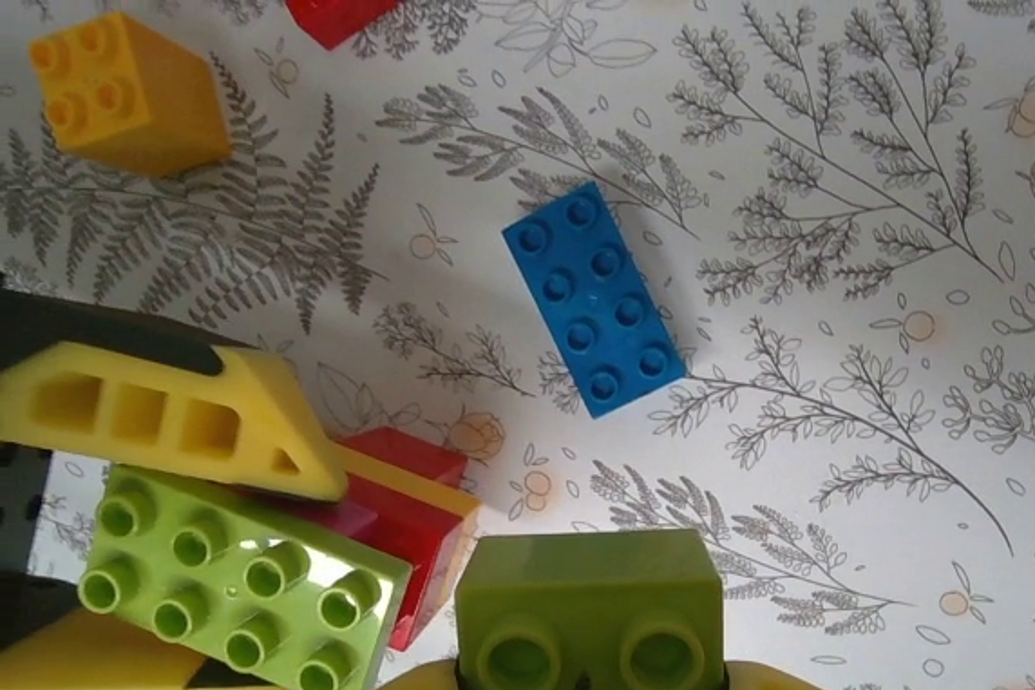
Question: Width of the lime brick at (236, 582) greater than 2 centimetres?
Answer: yes

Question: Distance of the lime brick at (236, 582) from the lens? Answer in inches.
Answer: 5.5 inches

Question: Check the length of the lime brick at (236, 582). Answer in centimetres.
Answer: 6.1 centimetres

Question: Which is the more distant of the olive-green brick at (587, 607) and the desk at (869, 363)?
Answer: the desk

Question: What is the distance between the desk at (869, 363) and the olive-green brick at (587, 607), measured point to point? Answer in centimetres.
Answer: 17.0 centimetres

